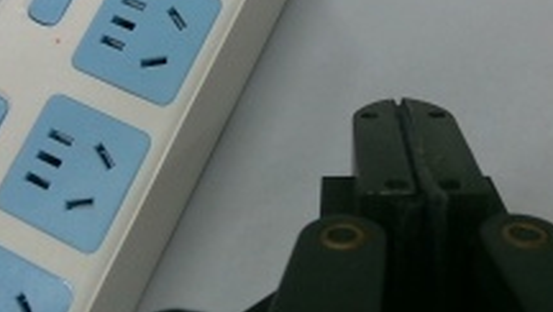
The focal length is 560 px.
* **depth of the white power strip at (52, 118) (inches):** 6.3
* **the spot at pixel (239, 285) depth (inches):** 6.7
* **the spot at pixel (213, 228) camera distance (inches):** 6.9
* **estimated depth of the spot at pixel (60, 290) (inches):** 6.0
